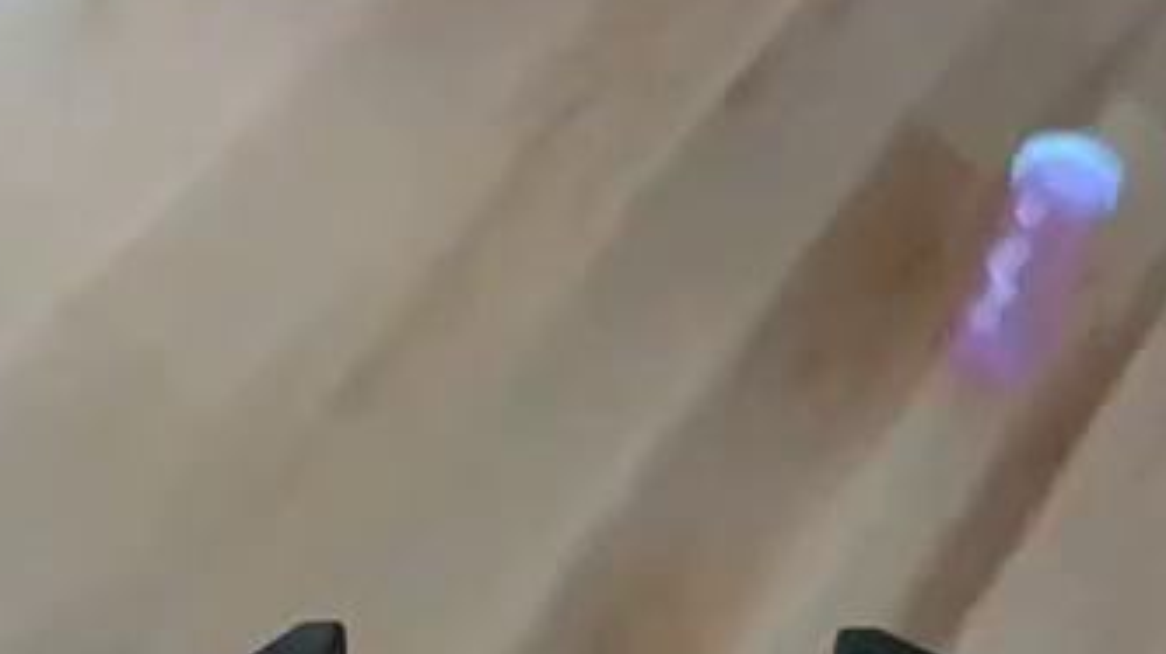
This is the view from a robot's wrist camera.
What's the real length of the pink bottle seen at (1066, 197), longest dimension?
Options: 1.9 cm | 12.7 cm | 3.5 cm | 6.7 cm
6.7 cm
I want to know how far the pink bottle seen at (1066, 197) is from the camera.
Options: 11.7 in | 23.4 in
11.7 in
